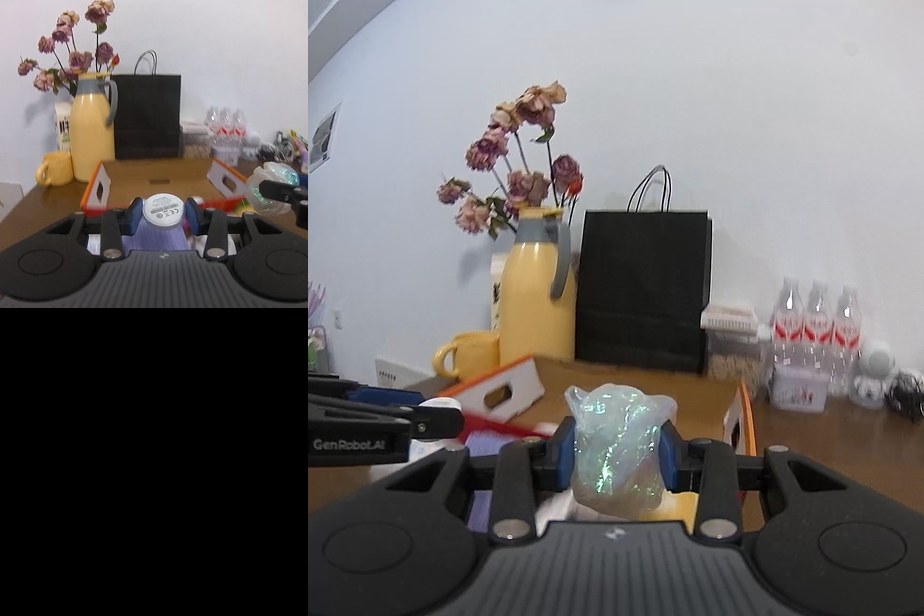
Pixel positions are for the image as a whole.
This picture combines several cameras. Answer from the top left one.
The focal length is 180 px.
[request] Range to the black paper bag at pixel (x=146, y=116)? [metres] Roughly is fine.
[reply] 0.61m
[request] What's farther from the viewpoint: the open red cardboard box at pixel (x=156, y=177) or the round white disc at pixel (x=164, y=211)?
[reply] the open red cardboard box
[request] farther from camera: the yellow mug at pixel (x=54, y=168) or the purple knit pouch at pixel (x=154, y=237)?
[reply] the yellow mug
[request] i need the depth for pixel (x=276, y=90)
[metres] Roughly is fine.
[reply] 0.70m
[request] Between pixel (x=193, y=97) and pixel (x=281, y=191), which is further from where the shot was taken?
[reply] pixel (x=193, y=97)
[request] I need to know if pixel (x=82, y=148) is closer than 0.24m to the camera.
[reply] no
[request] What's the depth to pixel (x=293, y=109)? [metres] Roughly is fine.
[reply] 0.73m
